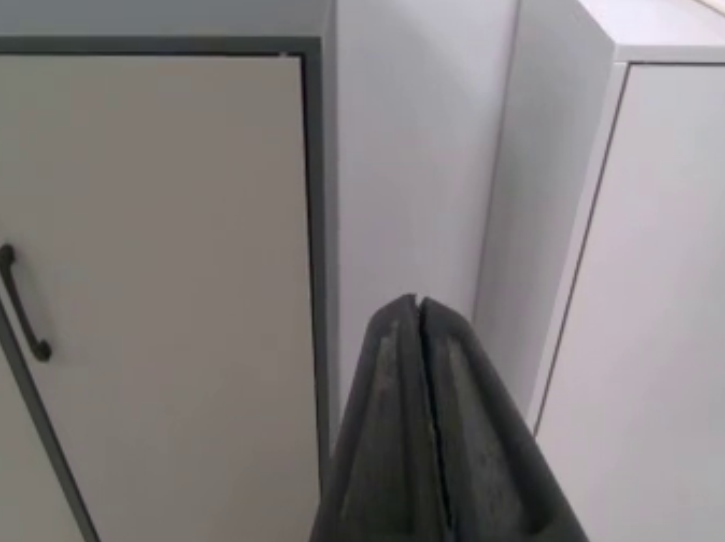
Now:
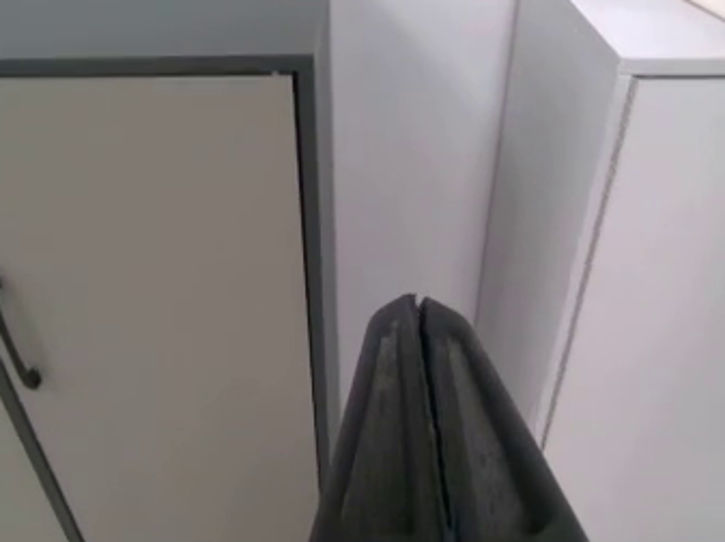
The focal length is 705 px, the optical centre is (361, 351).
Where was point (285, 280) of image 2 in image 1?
[289, 258]
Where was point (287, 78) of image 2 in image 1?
[295, 59]
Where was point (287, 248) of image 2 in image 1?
[292, 226]
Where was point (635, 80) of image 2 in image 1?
[630, 67]
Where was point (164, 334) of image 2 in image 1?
[172, 309]
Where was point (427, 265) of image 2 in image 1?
[427, 253]
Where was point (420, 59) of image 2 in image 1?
[424, 49]
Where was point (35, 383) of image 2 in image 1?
[46, 356]
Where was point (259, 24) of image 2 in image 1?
[268, 9]
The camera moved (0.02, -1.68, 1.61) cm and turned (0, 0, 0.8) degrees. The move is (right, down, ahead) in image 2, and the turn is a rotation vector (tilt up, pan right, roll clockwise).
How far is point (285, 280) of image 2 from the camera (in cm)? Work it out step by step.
In image 1: (289, 258)
Lens distortion: small
Without the rotation = (289, 258) rotated by (0, 0, -0.8) degrees = (288, 259)
Disparity in y = 259 - 280 = -21 px
Pixels from centre = 259 - 351 = -92 px
Depth = (focal length * move down - pixels from centre * move ahead) / disparity = (705 * (-1.68) - (-92) * 1.61) / (-21) = (-1184.4 - (-148.12)) / (-21) = -1036.28 / (-21) = 49.3 cm
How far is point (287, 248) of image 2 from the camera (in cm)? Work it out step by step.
In image 1: (292, 226)
Lens distortion: small
Without the rotation = (292, 226) rotated by (0, 0, -0.8) degrees = (290, 227)
Disparity in y = 227 - 248 = -21 px
Pixels from centre = 227 - 351 = -124 px
Depth = (focal length * move down - pixels from centre * move ahead) / disparity = (705 * (-1.68) - (-124) * 1.61) / (-21) = (-1184.4 - (-199.64)) / (-21) = -984.76 / (-21) = 46.9 cm
